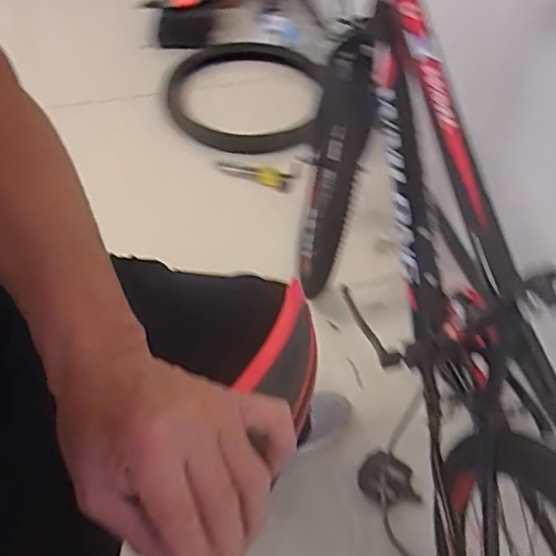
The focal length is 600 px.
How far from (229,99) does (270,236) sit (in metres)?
0.384

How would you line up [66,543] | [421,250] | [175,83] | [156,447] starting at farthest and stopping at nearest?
1. [175,83]
2. [421,250]
3. [66,543]
4. [156,447]

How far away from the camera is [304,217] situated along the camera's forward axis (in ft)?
4.003

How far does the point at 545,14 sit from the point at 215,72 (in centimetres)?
86.1

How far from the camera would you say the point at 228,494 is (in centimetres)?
30.7

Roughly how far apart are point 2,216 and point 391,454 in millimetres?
749

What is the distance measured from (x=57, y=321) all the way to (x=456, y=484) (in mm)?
585

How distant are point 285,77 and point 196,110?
23.5 cm

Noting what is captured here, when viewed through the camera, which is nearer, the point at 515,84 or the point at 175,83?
the point at 515,84

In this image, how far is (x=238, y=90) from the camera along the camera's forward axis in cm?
142.1

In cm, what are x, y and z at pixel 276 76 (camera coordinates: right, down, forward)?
(-0.4, -49.0, 144.6)

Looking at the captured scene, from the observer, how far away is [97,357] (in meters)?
0.331

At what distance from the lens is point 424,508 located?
88.9cm

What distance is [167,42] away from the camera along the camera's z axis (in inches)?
60.80

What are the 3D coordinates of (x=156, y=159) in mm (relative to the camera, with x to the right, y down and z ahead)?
(-280, -273, 1370)

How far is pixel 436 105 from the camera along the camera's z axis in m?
0.632

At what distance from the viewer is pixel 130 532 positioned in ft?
1.010

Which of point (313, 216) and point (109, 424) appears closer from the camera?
point (109, 424)

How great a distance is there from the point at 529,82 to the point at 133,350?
0.773 meters

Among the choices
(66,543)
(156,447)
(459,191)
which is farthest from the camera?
(459,191)

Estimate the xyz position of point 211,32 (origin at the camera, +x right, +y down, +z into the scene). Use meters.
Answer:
(-0.170, -0.629, 1.524)

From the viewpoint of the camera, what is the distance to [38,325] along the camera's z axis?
1.160 ft

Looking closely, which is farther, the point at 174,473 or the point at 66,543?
the point at 66,543
